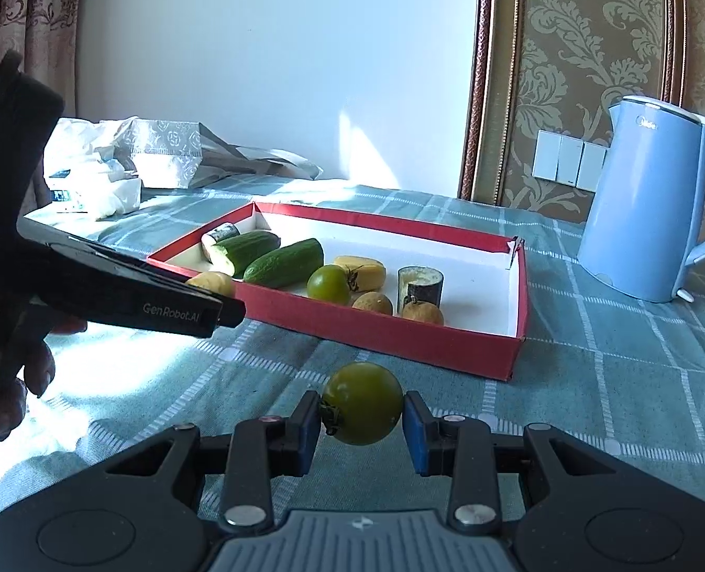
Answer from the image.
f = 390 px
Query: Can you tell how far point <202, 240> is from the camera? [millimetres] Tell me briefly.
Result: The distance from the camera to point <202, 240> is 375 millimetres.
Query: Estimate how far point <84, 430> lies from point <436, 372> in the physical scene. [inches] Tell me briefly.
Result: Going straight from point <436, 372> to point <84, 430> covers 9.2 inches.
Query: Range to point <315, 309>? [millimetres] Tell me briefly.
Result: Point <315, 309> has a depth from the camera of 271 millimetres.
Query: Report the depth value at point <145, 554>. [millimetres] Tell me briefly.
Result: From where the picture was taken, point <145, 554> is about 41 millimetres away.
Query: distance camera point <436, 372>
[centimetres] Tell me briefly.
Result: From the viewpoint of this photo, point <436, 372> is 25.7 centimetres away.
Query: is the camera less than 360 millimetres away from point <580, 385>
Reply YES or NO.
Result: YES
